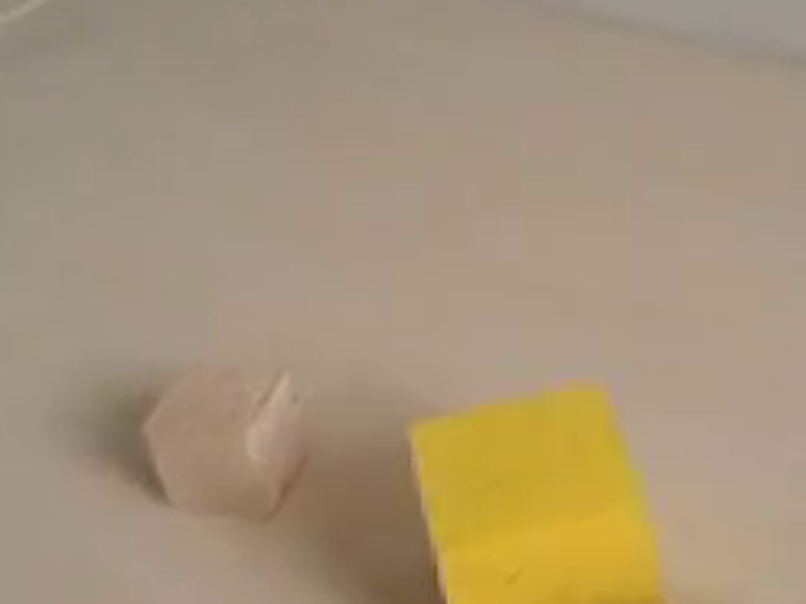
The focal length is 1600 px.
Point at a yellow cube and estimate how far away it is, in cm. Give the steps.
Position in the image: (540, 527)
Endpoints: (438, 558), (649, 511)
Apparent size = √((649 − 438)² + (558 − 511)²) = 216 px
Real size ≈ 6.0 cm
Depth = focal length × real size ÷ apparent size = 1600 × 6.0 ÷ 216 = 44.4 cm
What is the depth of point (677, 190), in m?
0.694
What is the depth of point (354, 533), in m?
0.556
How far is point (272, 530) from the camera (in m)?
0.564
